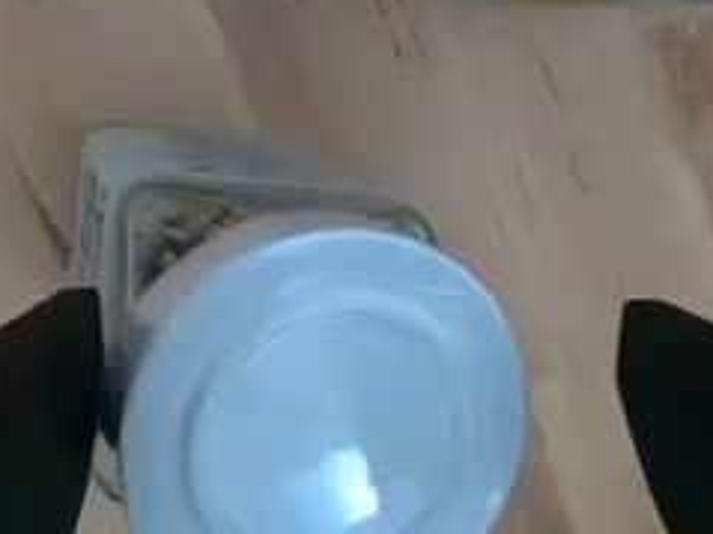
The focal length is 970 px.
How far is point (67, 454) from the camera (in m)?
0.092
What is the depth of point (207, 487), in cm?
9.7
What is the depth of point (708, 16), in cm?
23.0
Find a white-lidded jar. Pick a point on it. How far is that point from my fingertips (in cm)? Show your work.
Where the fingertips would meet: at (370, 336), depth ≈ 10.9 cm
White-lidded jar: at (314, 368), depth ≈ 10.0 cm
Forward = object depth − fingertip depth = 10.0 − 10.9 = -0.9 cm
Right of the fingertips ≈ -0.7 cm
Down from the fingertips ≈ 0.2 cm
Distance = √(forward² + right² + down²) = √((-0.9)² + (-0.7)² + 0.2²) = 1.2 cm
